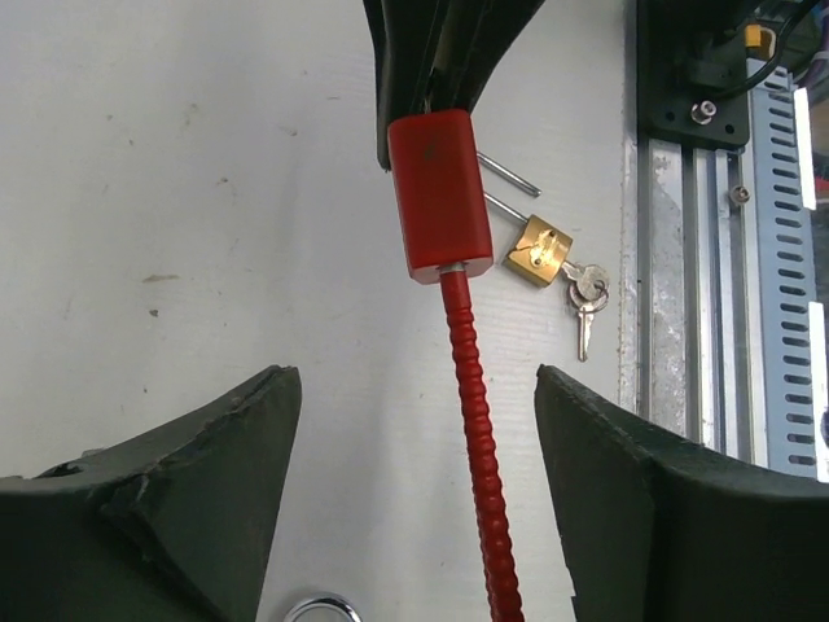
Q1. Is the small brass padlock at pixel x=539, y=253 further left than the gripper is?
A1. No.

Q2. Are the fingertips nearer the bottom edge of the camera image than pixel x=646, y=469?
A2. No.

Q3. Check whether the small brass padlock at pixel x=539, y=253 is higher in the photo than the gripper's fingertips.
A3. Yes.

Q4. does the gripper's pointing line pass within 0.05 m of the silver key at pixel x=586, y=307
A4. No.

